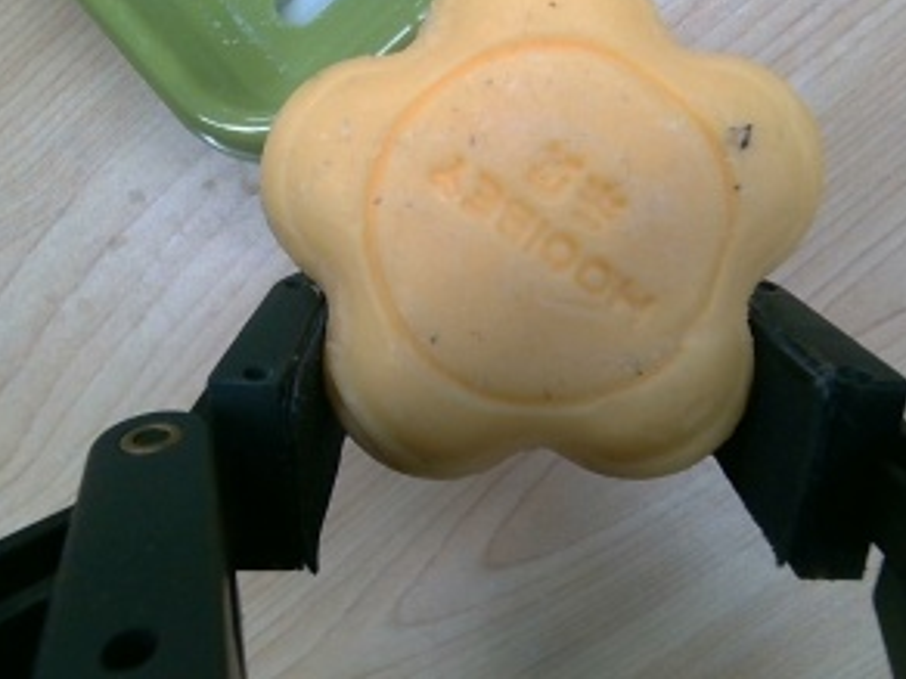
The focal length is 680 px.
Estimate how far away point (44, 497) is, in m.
0.170
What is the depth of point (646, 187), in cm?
6.8
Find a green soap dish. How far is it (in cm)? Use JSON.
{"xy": [231, 13], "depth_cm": 14.4}
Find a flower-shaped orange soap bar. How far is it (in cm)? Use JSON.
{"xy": [541, 187], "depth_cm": 6.8}
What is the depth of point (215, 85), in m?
0.125
